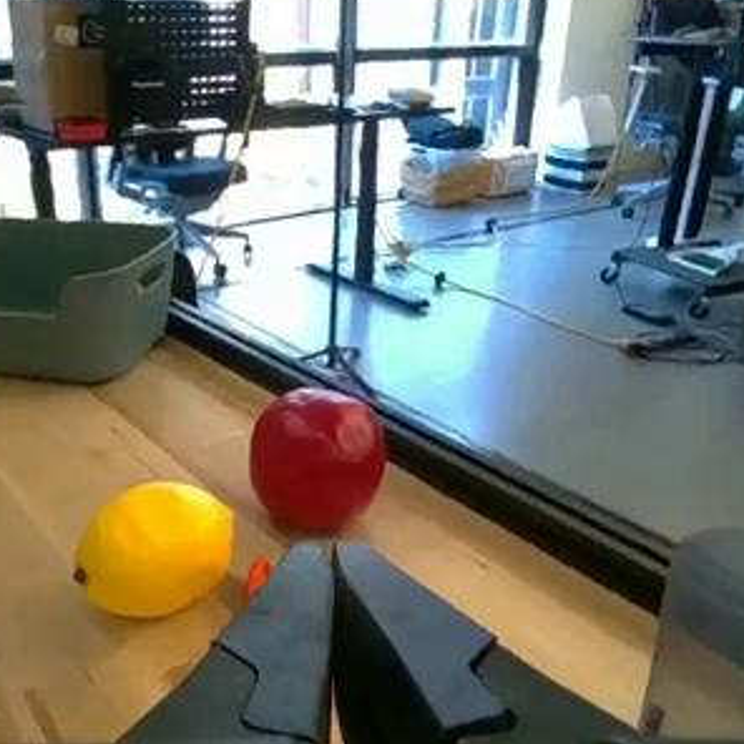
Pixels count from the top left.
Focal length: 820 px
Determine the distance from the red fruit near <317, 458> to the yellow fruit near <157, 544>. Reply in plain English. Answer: From the red fruit near <317, 458> to the yellow fruit near <157, 544> it is 9.0 cm.
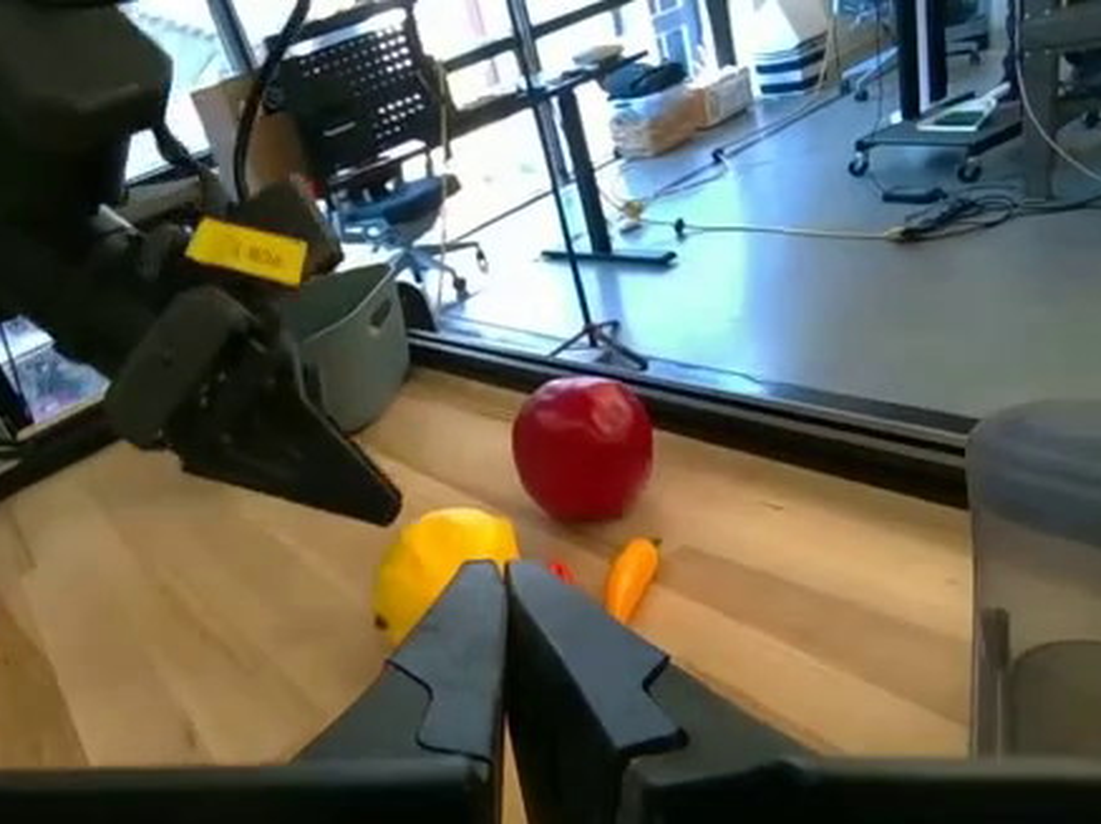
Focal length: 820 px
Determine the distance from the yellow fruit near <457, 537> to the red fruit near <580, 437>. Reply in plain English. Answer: From the yellow fruit near <457, 537> to the red fruit near <580, 437> it is 7.8 cm.
